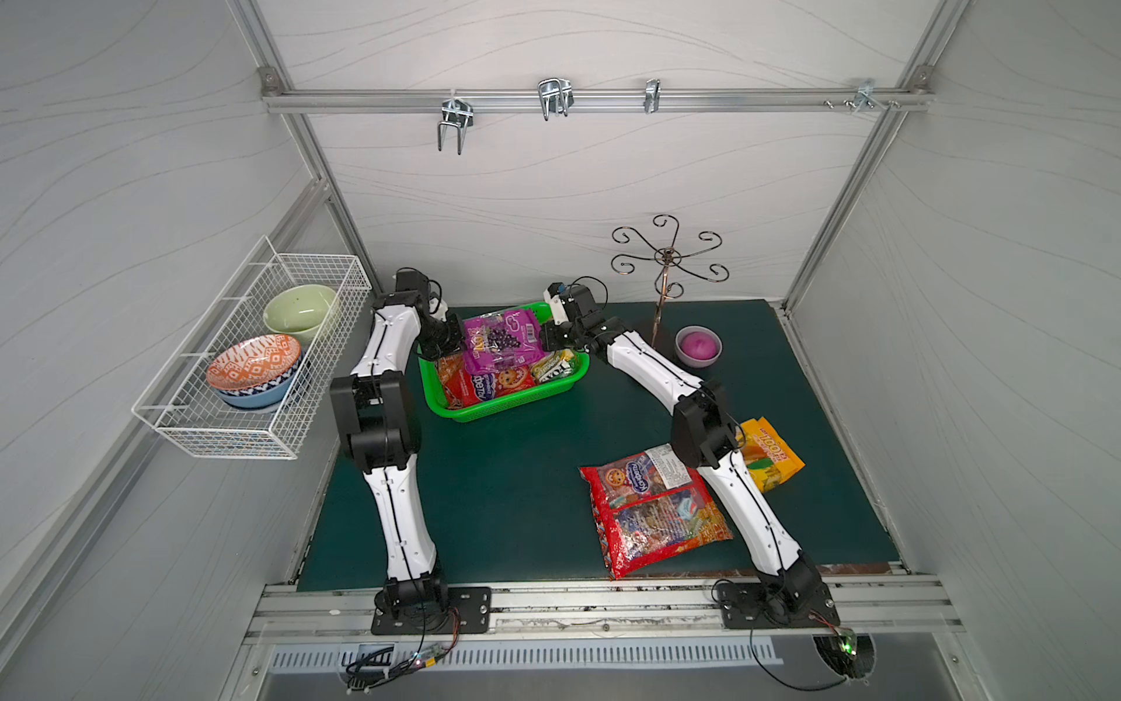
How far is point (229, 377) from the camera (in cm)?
62.0
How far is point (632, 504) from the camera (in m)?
0.839
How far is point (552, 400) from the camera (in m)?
1.027
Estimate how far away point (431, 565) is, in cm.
66.1
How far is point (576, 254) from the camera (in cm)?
114.5
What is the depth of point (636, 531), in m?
0.801
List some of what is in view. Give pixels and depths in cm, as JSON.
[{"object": "orange patterned bowl", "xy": [250, 360], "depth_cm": 64.8}, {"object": "blue bowl", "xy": [261, 398], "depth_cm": 57.7}]
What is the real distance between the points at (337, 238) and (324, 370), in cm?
49.9
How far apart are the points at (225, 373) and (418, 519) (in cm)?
35.0
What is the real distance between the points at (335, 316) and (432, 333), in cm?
18.4
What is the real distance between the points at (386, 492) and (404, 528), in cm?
6.5
